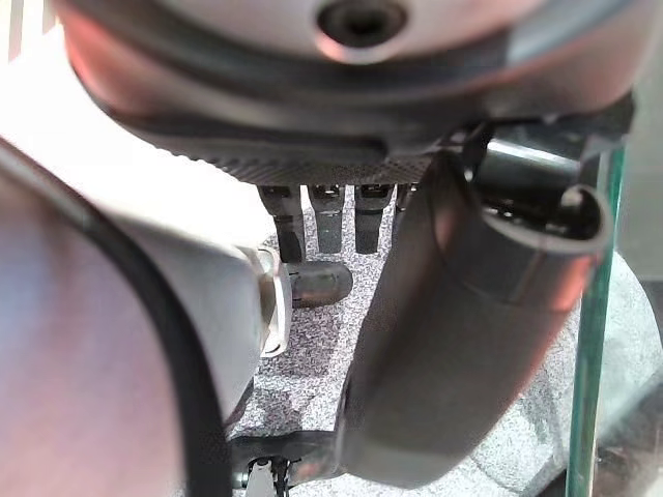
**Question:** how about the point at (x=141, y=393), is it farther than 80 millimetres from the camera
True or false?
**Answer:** True

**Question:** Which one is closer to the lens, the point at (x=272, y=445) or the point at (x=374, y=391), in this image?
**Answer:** The point at (x=374, y=391)

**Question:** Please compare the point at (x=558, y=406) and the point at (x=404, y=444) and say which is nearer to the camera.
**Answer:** The point at (x=404, y=444)

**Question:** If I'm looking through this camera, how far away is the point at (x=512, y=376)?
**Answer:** 61 millimetres

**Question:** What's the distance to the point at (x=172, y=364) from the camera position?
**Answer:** 121 millimetres

